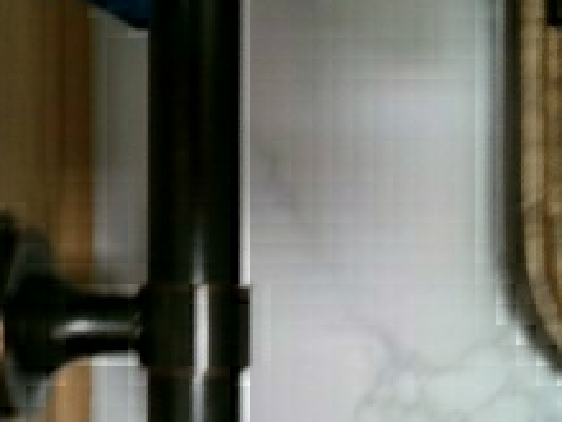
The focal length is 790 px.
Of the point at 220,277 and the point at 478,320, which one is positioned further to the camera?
the point at 478,320

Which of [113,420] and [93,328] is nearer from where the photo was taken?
[93,328]

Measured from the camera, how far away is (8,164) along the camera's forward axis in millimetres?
184

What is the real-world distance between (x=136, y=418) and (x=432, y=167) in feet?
0.42

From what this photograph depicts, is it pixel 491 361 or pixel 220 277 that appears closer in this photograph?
pixel 220 277

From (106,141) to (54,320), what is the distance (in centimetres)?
11.2

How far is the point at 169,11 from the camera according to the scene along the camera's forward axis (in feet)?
0.57

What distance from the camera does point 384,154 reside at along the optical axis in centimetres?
26.3

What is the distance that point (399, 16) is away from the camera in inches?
10.51

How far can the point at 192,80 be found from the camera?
0.565ft

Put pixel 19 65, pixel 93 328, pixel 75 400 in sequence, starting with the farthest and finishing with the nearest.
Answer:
pixel 75 400 > pixel 19 65 > pixel 93 328

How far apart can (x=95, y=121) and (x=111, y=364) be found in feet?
0.27

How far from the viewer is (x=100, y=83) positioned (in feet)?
0.86

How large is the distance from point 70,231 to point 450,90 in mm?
130

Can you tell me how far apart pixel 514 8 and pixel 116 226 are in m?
0.15

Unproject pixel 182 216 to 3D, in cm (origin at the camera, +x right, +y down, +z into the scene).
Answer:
(-2.1, 0.1, 17.0)

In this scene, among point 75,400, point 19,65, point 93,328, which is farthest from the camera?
point 75,400

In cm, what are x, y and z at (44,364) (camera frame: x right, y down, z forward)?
(-5.0, 3.3, 16.2)

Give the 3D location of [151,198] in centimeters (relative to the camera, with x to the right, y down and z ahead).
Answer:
(-2.9, -0.3, 17.5)

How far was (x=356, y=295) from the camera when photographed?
0.854ft

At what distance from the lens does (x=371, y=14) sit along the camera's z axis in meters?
0.27

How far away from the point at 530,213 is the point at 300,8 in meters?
0.10

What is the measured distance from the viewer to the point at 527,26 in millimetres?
253
